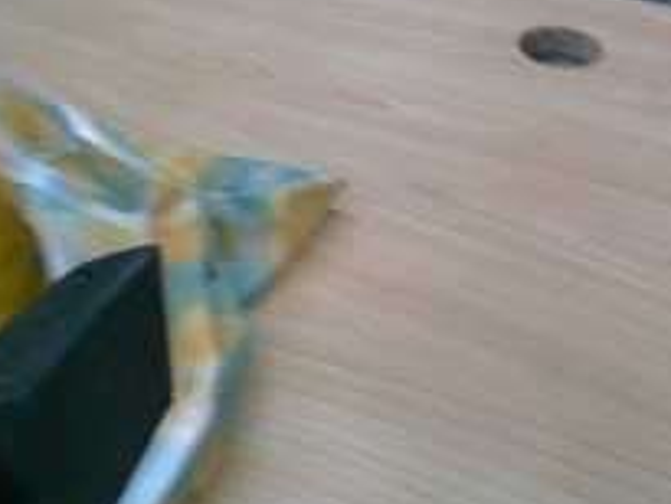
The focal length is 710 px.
Which is nearer to the camera, would you say: the spot at pixel x=662, y=99 or the spot at pixel x=450, y=374?
the spot at pixel x=450, y=374

I want to know how far the spot at pixel x=400, y=368 is from the camera. Roughly is fine.
roughly 10 inches

i need the depth for the spot at pixel x=577, y=407
Roughly is fine.
roughly 9 inches

camera to the spot at pixel x=558, y=407 distance pls
Roughly is fine.
roughly 9 inches

what depth is the spot at pixel x=178, y=214 at
Roughly is fine.
roughly 10 inches

What distance separates the spot at pixel x=1, y=204 from the camera? Roughly is fine.
roughly 10 inches

